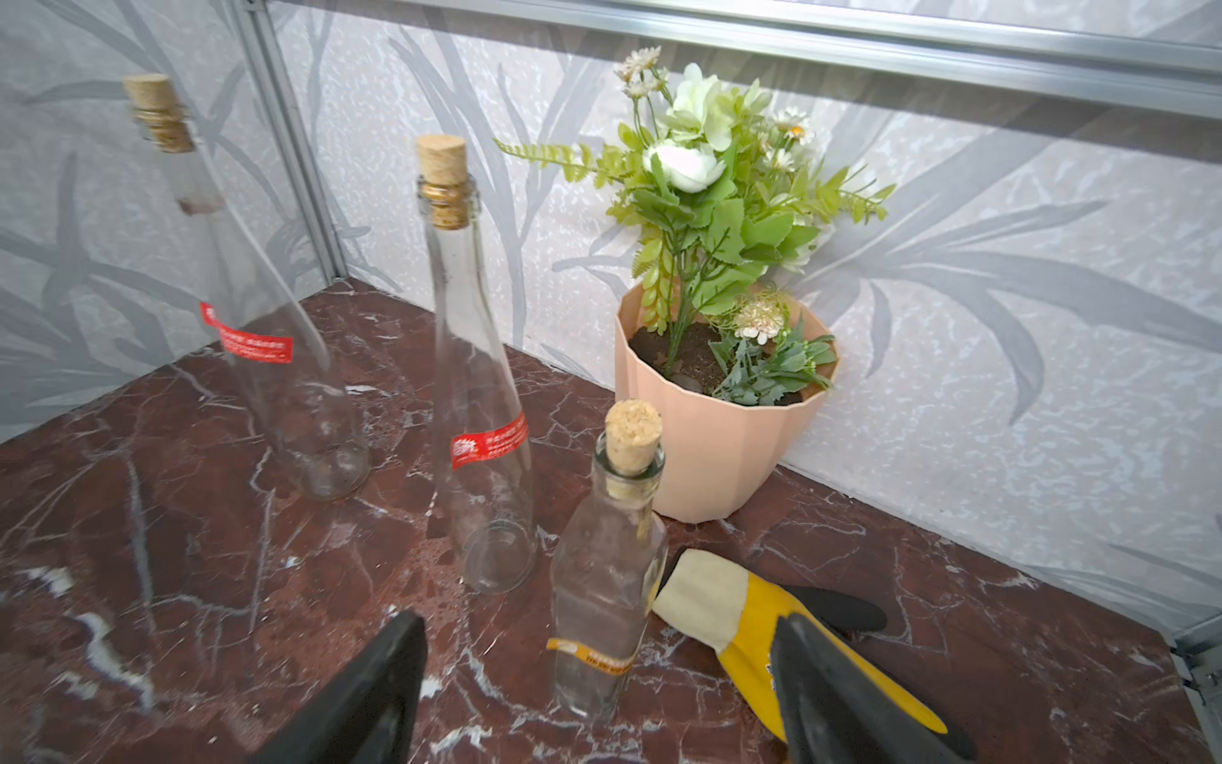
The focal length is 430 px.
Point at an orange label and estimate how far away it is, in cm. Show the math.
Location: (477, 447)
Endpoints: (452, 456), (528, 428)
Span in pixels = sqrt((528 - 452)^2 + (456 - 428)^2) = 81 px
Real span ≈ 5.2 cm
Depth = focal length * real span / span in pixels = 430 * 5.2 / 81 = 27.6 cm
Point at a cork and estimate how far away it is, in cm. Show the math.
Location: (634, 420)
Endpoints: (606, 438), (659, 438)
Span in pixels = 659 - 606 = 53 px
Real span ≈ 2.0 cm
Depth = focal length * real span / span in pixels = 430 * 2.0 / 53 = 16.2 cm
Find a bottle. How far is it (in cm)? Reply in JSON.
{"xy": [277, 356], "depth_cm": 33.9}
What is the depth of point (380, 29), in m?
0.51
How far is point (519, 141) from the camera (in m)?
0.50
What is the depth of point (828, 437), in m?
0.51
